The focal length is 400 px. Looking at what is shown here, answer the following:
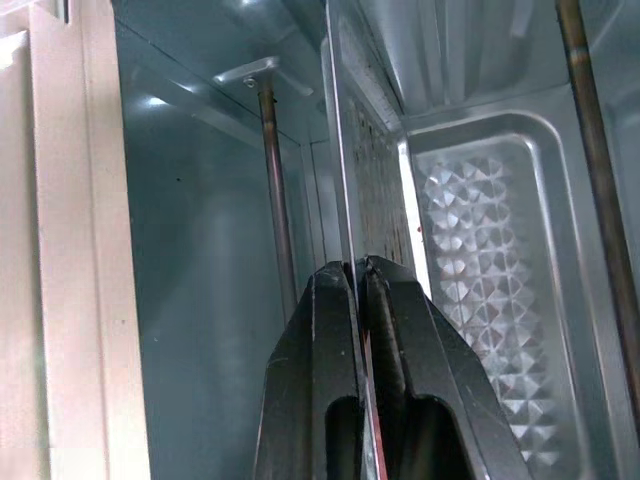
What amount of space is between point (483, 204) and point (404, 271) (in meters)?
0.194

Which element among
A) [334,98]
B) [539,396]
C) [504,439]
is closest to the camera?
[504,439]

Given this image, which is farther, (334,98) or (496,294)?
(496,294)

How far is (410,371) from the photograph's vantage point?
0.200 ft

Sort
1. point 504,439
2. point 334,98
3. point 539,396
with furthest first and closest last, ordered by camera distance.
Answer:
point 539,396, point 334,98, point 504,439

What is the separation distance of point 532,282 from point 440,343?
19.9cm

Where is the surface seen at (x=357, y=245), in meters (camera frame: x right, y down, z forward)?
(0.010, 0.001, 0.095)

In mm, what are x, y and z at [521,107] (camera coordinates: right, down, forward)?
(124, -79, 234)

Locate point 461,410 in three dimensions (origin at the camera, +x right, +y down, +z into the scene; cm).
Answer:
(2.1, 2.5, 5.7)

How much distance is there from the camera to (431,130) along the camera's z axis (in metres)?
0.253

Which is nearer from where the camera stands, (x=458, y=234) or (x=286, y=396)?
(x=286, y=396)

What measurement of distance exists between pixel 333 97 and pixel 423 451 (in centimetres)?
7.6

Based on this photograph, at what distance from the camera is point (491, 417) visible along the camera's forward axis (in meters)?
0.056

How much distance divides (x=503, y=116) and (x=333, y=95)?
191 mm

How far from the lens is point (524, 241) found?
0.781 ft

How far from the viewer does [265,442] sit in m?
0.056

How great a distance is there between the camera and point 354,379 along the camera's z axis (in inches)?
2.43

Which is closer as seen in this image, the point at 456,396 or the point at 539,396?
the point at 456,396

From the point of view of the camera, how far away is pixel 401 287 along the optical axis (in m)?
0.071

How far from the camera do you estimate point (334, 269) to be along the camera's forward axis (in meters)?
0.088

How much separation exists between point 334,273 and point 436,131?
0.200 meters

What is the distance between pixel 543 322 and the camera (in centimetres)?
22.2

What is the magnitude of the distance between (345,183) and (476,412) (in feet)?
0.192
